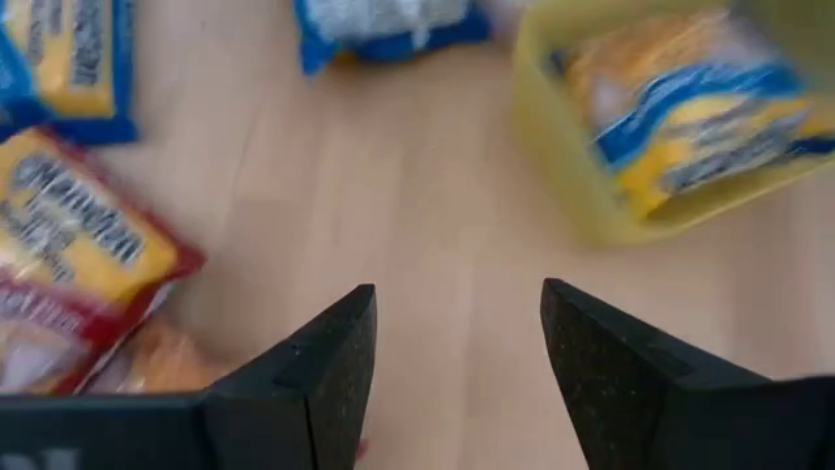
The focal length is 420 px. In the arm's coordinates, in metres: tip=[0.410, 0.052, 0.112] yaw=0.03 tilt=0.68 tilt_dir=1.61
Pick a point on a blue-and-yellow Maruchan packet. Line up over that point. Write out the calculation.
Blue-and-yellow Maruchan packet: at (68, 37)
Where the gripper would land: (438, 342)
Gap right in the image ≈ -0.207 m
Gap up in the image ≈ 0.161 m
Image right, in the arm's axes = (cos(yaw), sin(yaw)) = (cos(0.03), sin(0.03)) = (1.000, 0.030)
Image up, in the arm's axes = (-sin(yaw), cos(yaw)) = (-0.030, 1.000)
Move = gap right × image right + gap up × image up = -0.207 × (1.000, 0.030) + 0.161 × (-0.030, 1.000) = (-0.212, 0.155) m
Goal = tip + move = (0.410, 0.052) + (-0.212, 0.155) = (0.198, 0.207) m
Length of the move = √((-0.212)² + 0.155²) = 0.263 m
Already lined up (within 0.02 m)? 0.263 ≥ 0.02, so no
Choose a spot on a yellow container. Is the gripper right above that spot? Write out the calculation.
Yellow container: at (561, 21)
Where the gripper would land: (438, 342)
Gap right in the image ≈ 0.064 m
Gap up in the image ≈ 0.158 m
Image right, in the arm's axes = (cos(yaw), sin(yaw)) = (cos(0.03), sin(0.03)) = (1.000, 0.030)
Image up, in the arm's axes = (-sin(yaw), cos(yaw)) = (-0.030, 1.000)
Move = gap right × image right + gap up × image up = 0.064 × (1.000, 0.030) + 0.158 × (-0.030, 1.000) = (0.059, 0.160) m
Goal = tip + move = (0.410, 0.052) + (0.059, 0.160) = (0.469, 0.212) m
Length of the move = √(0.059² + 0.160²) = 0.171 m
Lined up (within 0.02 m)? 0.171 ≥ 0.02, so no
